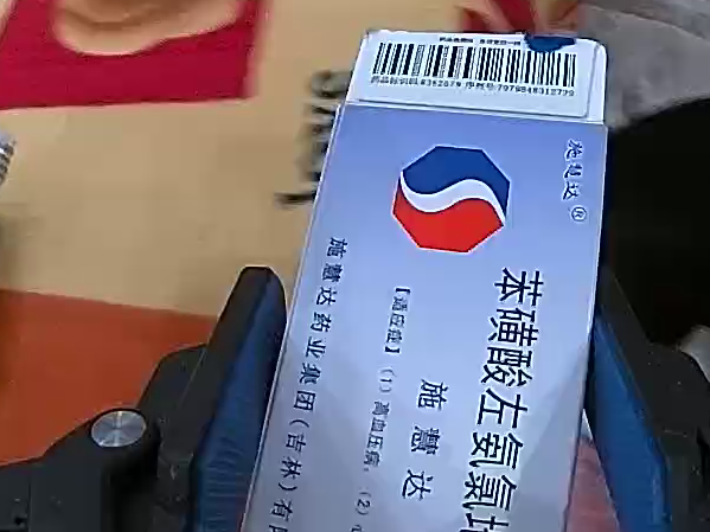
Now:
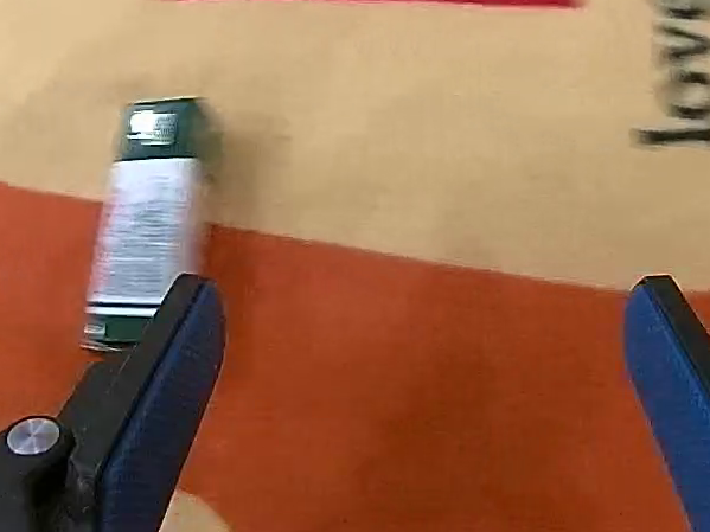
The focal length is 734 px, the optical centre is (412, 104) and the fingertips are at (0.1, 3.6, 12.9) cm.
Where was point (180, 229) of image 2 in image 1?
out of view
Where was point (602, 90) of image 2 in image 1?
[255, 164]
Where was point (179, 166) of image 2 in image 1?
out of view
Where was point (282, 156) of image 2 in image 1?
[33, 233]
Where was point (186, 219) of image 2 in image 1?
out of view
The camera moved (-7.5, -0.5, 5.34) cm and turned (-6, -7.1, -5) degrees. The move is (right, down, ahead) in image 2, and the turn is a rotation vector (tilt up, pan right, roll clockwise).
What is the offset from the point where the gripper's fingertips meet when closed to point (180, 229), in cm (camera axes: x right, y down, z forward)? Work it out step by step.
In image 1: out of view, so can't triangulate
Depth ≈ 18.0 cm
Right of the camera ≈ -6.0 cm
Down from the camera ≈ 3.2 cm
From the fingertips = (right, down, depth) − fingertips = (-6.0, 3.2, 18.0) − (0.1, 3.6, 12.9) = (-6.1, -0.4, 5.1) cm
Between the fingers? no
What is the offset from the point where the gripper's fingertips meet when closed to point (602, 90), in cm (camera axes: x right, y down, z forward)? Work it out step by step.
In image 1: (255, 164)
Lens distortion: small
With the camera's turn undone = (255, 164) rotated by (6, 7.1, 5) degrees = (347, 77)
Shift in x = 347 − 602 = -255 px
Pixels from centre = 347 − 412 = -65 px
Depth = (focal length × move right − pixels from centre × move ahead) ÷ shift = (734 × (-7.5) − (-65) × 5.34) ÷ (-255) = (-5505 − (-347.1)) ÷ (-255) = -5157.9 ÷ (-255) = 20.2 cm
Right of the camera ≈ 5.4 cm
Down from the camera ≈ -0.4 cm
From the fingertips = (right, down, depth) − fingertips = (5.4, -0.4, 20.2) − (0.1, 3.6, 12.9) = (5.3, -4.0, 7.3) cm
Between the fingers? no
